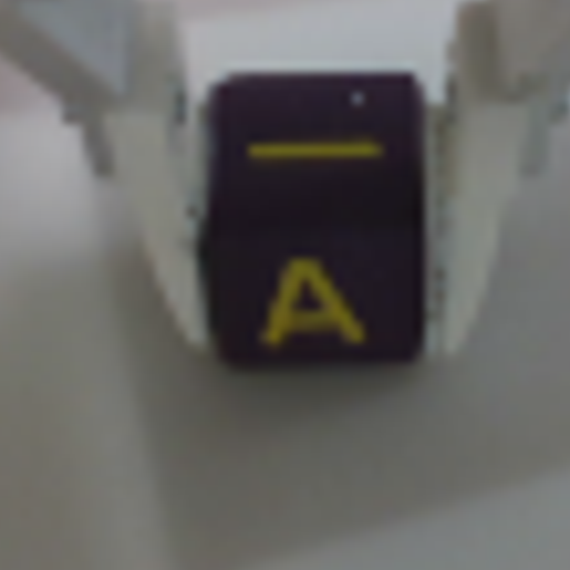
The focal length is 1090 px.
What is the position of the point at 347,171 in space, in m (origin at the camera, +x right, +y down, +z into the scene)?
(0.009, -0.017, 0.166)

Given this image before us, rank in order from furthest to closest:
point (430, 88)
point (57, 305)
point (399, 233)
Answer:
point (430, 88), point (57, 305), point (399, 233)

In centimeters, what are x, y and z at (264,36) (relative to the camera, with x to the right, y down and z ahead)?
(-0.4, -5.5, 24.0)

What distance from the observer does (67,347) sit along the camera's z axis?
19.0 cm

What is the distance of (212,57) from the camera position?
0.775 ft

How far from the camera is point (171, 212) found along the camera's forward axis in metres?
0.163

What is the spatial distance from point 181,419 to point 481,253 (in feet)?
0.184

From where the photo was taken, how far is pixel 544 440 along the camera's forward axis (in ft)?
0.576

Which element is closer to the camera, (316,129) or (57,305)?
(316,129)

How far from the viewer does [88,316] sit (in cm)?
19.4

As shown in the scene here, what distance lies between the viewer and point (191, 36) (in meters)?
0.241

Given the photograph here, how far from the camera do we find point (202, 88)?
0.753 feet

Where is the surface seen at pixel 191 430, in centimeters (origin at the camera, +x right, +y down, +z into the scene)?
(-1.5, 2.4, 17.9)

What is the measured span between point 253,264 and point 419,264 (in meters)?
0.025

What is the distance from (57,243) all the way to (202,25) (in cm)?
6.7

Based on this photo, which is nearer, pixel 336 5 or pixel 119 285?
pixel 119 285

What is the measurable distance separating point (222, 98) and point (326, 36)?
74mm

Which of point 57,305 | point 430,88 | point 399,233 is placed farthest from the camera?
point 430,88

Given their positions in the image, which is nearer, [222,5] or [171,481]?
[171,481]

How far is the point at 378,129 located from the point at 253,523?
6.4cm

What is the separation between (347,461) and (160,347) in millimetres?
39

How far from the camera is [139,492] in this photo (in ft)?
0.566

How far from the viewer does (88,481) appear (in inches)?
6.85
